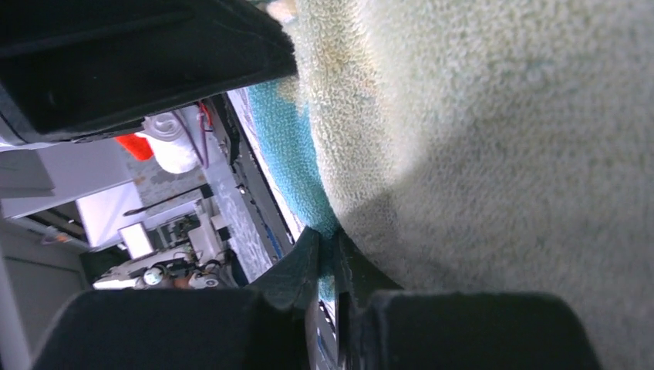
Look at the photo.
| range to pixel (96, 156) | 7 feet |
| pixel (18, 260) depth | 9 feet |
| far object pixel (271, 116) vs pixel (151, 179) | pixel (151, 179) |
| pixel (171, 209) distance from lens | 7 feet |
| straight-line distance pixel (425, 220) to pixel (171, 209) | 7 feet |
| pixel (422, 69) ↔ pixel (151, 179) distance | 7 feet |
